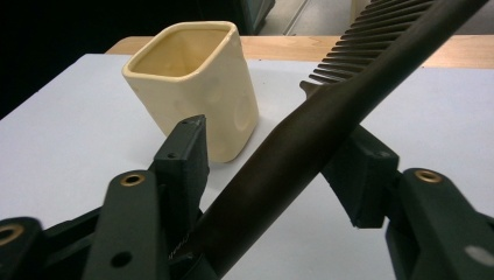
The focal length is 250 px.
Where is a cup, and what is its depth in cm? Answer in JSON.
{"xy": [195, 84], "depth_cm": 18.1}
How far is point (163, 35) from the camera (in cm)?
23.5
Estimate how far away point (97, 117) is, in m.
0.37
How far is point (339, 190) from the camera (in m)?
0.09
